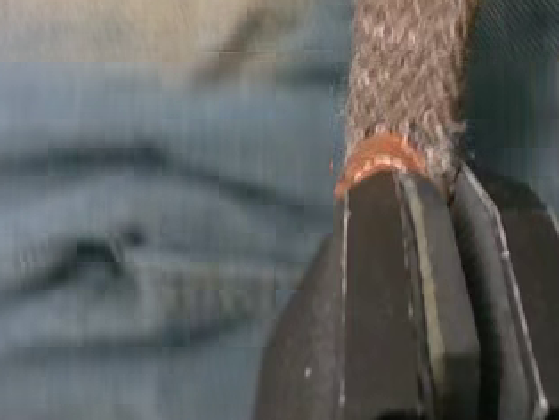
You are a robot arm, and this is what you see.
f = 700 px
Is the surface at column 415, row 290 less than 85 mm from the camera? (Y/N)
Y.
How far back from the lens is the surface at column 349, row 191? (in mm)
Roughly 80 mm.
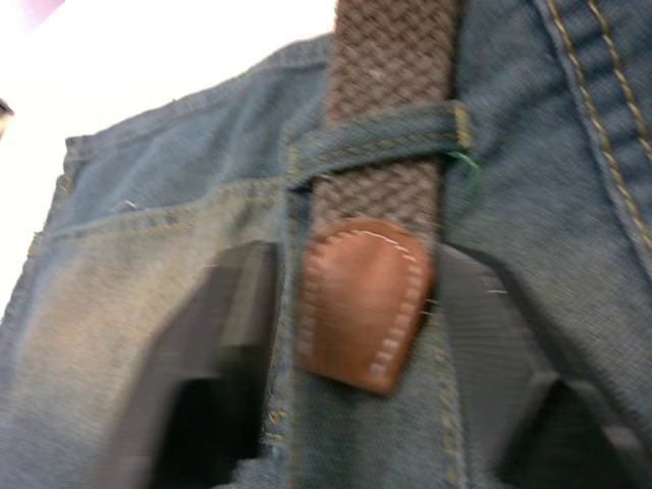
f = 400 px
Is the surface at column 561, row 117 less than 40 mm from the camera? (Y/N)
N.
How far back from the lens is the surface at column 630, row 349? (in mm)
Roughly 76 mm.
